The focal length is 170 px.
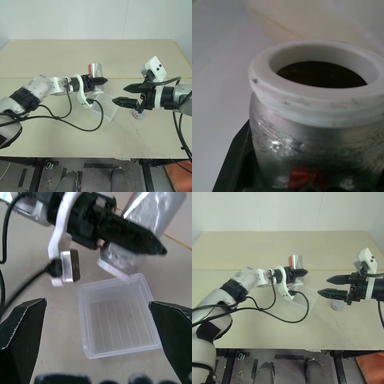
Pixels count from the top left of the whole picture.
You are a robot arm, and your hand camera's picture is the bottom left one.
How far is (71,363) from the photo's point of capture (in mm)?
239

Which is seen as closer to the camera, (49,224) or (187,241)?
(49,224)

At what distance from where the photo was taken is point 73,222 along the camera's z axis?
0.169 meters

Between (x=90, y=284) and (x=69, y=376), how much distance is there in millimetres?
260

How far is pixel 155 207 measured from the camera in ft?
0.537

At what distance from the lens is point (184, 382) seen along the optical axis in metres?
0.075

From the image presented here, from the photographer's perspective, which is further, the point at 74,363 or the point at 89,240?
the point at 74,363

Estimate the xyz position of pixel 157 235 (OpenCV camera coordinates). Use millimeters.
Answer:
(60, -51, 172)

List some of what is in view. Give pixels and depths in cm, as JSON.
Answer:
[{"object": "box", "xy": [119, 315], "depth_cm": 27.3}]

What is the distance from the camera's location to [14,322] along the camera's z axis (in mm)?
65

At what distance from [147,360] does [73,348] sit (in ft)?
0.339

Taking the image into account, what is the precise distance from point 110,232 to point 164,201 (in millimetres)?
56

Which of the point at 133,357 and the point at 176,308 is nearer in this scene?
the point at 176,308

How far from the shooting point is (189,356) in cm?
7.3

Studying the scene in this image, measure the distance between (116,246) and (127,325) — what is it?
0.442 ft

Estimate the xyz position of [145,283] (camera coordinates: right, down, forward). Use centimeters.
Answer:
(7.5, -0.8, 26.8)

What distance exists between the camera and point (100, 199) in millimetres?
174

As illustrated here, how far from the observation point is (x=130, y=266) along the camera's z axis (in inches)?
7.18
